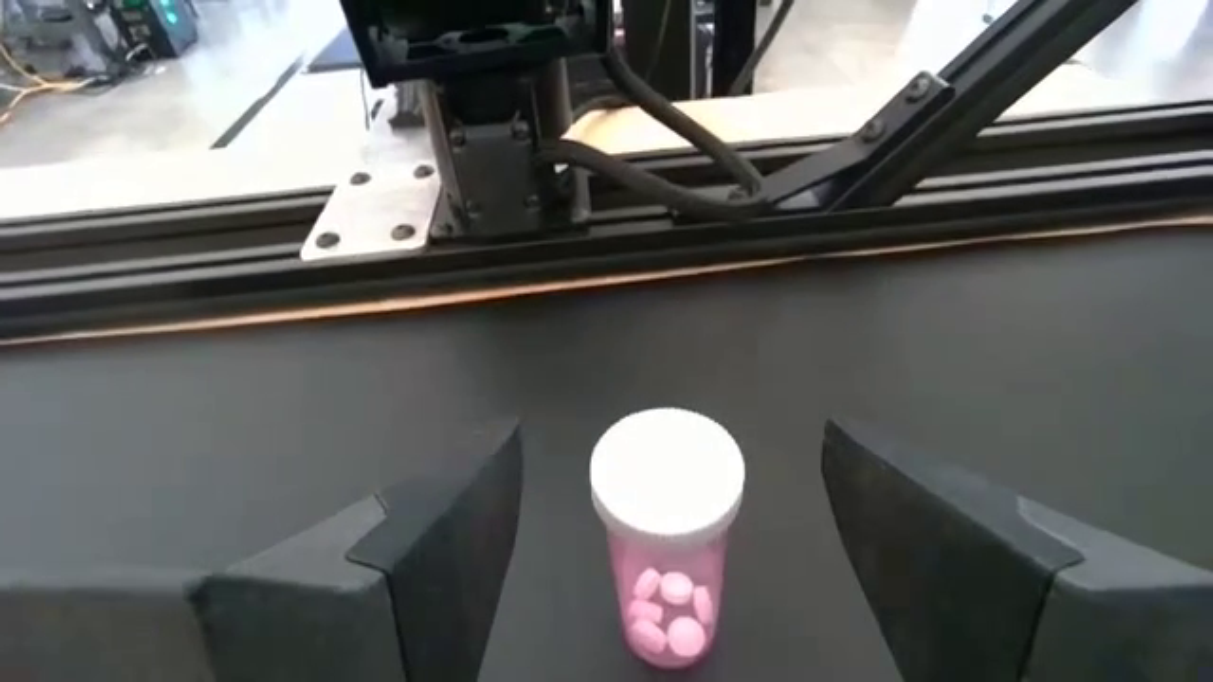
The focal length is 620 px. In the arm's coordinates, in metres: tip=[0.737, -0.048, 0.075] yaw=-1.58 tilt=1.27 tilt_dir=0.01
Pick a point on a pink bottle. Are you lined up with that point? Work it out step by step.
Pink bottle: pixel (664, 531)
Where the gripper would land if lowered vertically: (668, 454)
Gap right in the picture ≈ -0.002 m
Gap up in the picture ≈ -0.016 m
Picture right, in the arm's axes = (cos(yaw), sin(yaw)) = (cos(-1.58), sin(-1.58)) = (-0.009, -1.000)
Picture up, in the arm's axes = (-sin(yaw), cos(yaw)) = (1.000, -0.009)
Move = gap right · picture right + gap up · picture up = -0.002 · (-0.009, -1.000) + (-0.016) · (1.000, -0.009) = (-0.016, 0.002) m
New position = tip + move = (0.737, -0.048) + (-0.016, 0.002) = (0.721, -0.046) m
Distance to move = √((-0.016)² + 0.002²) = 0.016 m
Lined up (within 0.02 m)? 0.016 < 0.02, so yes
